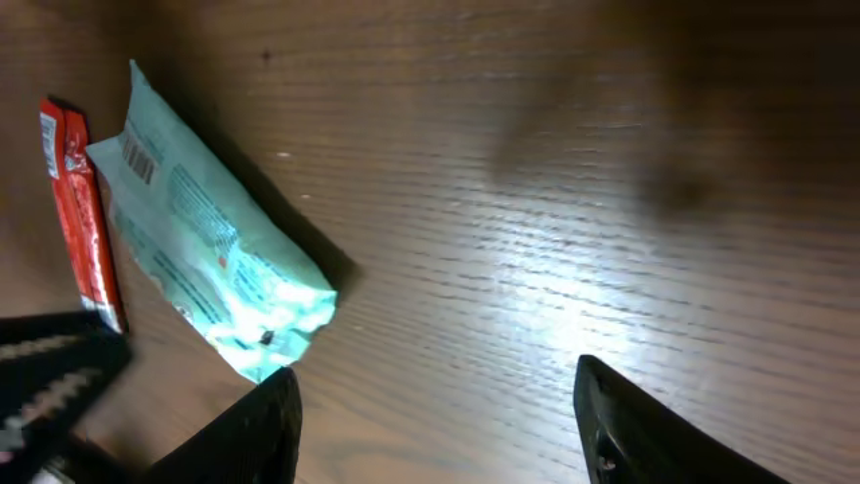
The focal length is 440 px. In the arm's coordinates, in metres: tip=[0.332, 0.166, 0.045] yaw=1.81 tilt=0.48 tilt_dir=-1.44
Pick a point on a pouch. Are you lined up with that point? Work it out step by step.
Pouch: at (203, 256)
Going straight down, the gripper lands at: (507, 290)
Gap right in the picture ≈ -0.123 m
Gap up in the picture ≈ -0.005 m (measured in the arm's xy plane; from this camera angle, the point appears above the landing spot)
Picture right, in the arm's axes = (cos(yaw), sin(yaw)) = (cos(1.81), sin(1.81)) = (-0.237, 0.972)
Picture up, in the arm's axes = (-sin(yaw), cos(yaw)) = (-0.972, -0.237)
Move = gap right × picture right + gap up × picture up = -0.123 × (-0.237, 0.972) + (-0.005) × (-0.972, -0.237) = (0.034, -0.118) m
New position = tip + move = (0.332, 0.166) + (0.034, -0.118) = (0.366, 0.048) m
Distance to move = √(0.034² + (-0.118)²) = 0.123 m
Lined up (within 0.02 m)? 0.123 ≥ 0.02, so no
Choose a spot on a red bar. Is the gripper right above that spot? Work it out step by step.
Red bar: at (81, 217)
Going straight down, the gripper lands at: (507, 290)
Gap right in the picture ≈ -0.248 m
Gap up in the picture ≈ -0.013 m (measured in the arm's xy plane; from this camera angle, the point appears above the landing spot)
Picture right, in the arm's axes = (cos(yaw), sin(yaw)) = (cos(1.81), sin(1.81)) = (-0.237, 0.972)
Picture up, in the arm's axes = (-sin(yaw), cos(yaw)) = (-0.972, -0.237)
Move = gap right × picture right + gap up × picture up = -0.248 × (-0.237, 0.972) + (-0.013) × (-0.972, -0.237) = (0.071, -0.238) m
New position = tip + move = (0.332, 0.166) + (0.071, -0.238) = (0.403, -0.072) m
Distance to move = √(0.071² + (-0.238)²) = 0.248 m
Lined up (within 0.02 m)? 0.248 ≥ 0.02, so no
